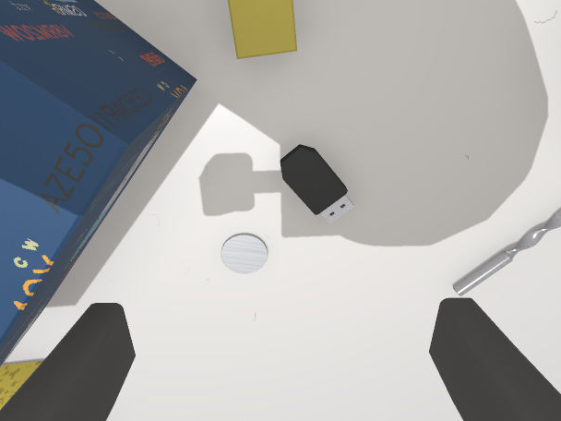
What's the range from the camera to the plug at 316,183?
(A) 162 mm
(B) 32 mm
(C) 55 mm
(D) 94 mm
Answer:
A
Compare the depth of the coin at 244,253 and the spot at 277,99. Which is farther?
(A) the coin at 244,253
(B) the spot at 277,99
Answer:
A
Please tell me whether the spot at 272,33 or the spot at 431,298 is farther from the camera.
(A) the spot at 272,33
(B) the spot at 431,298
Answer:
B
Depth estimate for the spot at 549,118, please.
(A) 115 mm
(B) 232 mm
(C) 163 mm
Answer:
C
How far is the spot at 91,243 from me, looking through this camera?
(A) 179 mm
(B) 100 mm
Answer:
A
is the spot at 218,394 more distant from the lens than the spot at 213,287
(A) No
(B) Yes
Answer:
B
